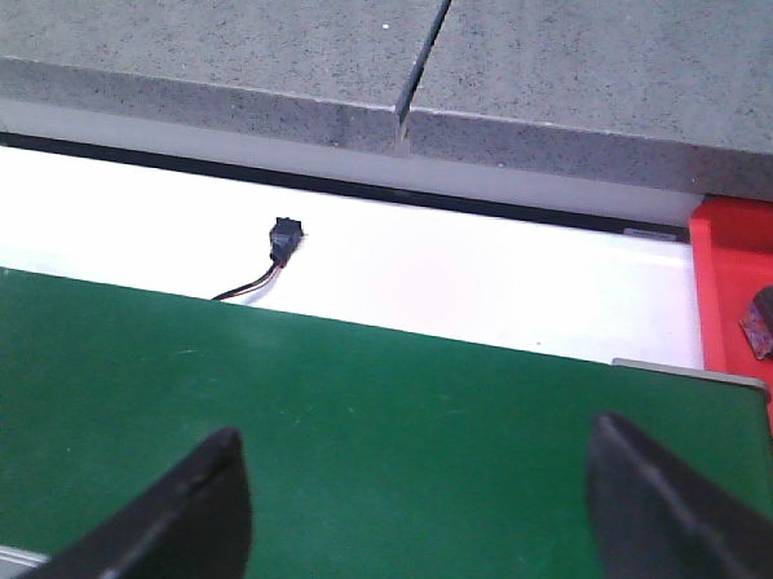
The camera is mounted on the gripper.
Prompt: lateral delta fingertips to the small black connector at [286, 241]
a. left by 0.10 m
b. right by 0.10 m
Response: a

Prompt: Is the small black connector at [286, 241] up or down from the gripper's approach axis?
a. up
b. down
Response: b

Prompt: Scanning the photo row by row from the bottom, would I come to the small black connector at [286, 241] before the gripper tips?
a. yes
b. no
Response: b

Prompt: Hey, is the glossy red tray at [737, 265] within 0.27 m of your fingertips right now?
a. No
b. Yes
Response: a

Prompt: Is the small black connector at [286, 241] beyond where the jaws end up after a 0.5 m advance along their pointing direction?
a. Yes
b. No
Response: b

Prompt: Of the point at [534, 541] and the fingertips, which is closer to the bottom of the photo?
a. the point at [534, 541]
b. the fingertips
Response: a

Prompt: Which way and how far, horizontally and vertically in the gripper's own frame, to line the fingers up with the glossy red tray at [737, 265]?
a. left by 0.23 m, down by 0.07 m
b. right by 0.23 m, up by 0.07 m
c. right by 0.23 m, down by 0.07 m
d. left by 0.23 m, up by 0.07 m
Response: c

